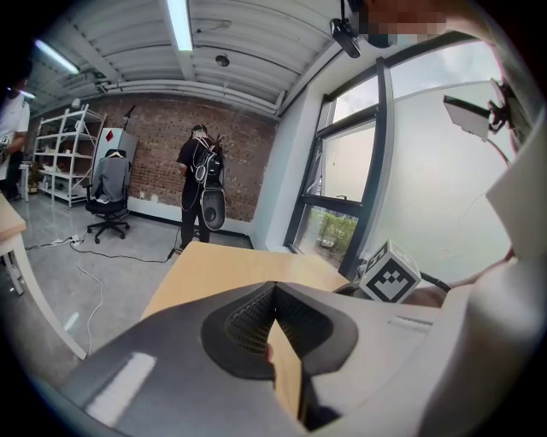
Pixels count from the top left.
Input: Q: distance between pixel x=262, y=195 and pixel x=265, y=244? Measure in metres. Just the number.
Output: 0.99
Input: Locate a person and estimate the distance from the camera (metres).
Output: x=201, y=184, 1.18 m
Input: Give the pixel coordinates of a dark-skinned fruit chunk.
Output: Not in frame
